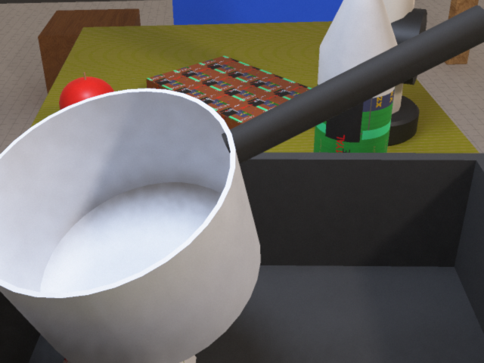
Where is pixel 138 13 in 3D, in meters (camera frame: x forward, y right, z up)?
(3.232, -0.536, 0.868)

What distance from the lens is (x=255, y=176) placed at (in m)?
0.560

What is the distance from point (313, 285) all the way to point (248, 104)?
15.36 inches

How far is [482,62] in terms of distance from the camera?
363.9cm

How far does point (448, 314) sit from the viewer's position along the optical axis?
1.796ft

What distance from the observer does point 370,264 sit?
0.606 metres

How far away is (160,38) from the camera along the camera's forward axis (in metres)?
1.249

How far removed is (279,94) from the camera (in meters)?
0.942

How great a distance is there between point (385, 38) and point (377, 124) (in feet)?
0.273

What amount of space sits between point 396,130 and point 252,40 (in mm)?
498

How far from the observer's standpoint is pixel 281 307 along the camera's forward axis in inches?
21.93

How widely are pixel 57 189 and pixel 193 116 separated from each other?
0.396ft

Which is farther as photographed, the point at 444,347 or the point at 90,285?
the point at 444,347

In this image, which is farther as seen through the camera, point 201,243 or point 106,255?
point 106,255

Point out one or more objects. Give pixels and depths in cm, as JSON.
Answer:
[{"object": "book", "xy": [230, 88], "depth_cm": 96.4}]

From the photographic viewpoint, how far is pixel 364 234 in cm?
58.9

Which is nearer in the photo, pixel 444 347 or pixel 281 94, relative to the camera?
pixel 444 347

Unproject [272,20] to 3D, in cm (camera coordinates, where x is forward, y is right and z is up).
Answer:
(198.9, 9.7, 51.0)
